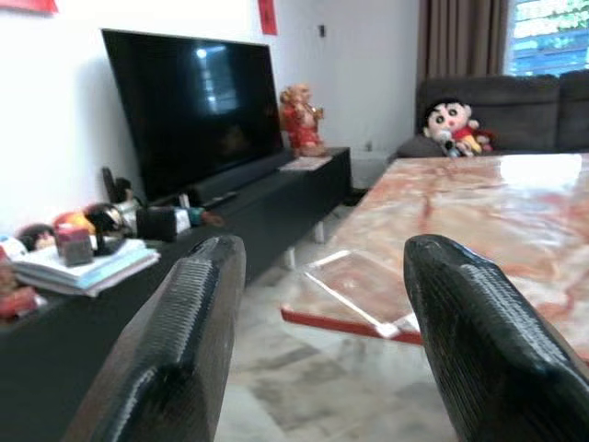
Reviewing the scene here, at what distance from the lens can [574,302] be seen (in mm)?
402

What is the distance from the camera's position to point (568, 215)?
623mm

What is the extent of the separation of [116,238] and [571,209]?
1.087m

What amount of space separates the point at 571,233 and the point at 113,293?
3.315 feet

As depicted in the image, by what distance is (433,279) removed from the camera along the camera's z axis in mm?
80

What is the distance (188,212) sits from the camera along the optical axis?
1.274 m

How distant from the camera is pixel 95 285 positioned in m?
0.914

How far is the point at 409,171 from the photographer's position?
1.019 meters

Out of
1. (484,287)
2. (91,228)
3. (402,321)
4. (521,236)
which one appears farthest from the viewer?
(91,228)

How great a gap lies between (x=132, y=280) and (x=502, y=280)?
109.7cm

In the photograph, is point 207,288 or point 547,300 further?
point 547,300

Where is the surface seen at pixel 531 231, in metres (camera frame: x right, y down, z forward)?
(0.363, 0.024, 0.581)

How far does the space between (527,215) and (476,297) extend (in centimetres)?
68.2

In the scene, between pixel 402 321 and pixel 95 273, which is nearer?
pixel 402 321

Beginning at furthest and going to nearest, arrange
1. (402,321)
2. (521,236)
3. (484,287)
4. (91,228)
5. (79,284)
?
(91,228)
(79,284)
(521,236)
(402,321)
(484,287)

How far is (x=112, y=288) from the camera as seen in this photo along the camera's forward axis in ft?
3.231

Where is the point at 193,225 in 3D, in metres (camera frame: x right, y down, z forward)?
(-0.355, 0.029, 1.279)

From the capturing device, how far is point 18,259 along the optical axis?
3.302 feet

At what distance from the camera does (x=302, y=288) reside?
49.0 cm

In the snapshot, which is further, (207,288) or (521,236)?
(521,236)

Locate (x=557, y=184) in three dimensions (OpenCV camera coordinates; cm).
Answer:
(54.7, -6.7, 78.9)

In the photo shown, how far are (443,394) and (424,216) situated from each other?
0.650 meters

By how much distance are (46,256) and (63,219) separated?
23.3cm
